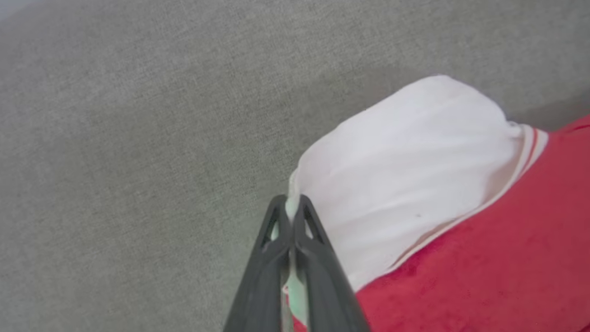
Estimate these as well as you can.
Query: what is distance between the point at (171, 196) and the point at (88, 259)
[inches]
Result: roughly 3.1 inches
Query: Compute the depth of the point at (88, 259) in camera coordinates. [inches]
Result: roughly 7.7 inches
Query: Is the point at (473, 1) nearer than 3 inches to the camera or not?
Result: no
Query: Tell me how far into the scene the point at (257, 135) sits, measured from the camera. [inches]
Result: roughly 7.7 inches
Query: How far is the point at (171, 196) from me, looking through this camera (inches)?
Result: roughly 7.7 inches
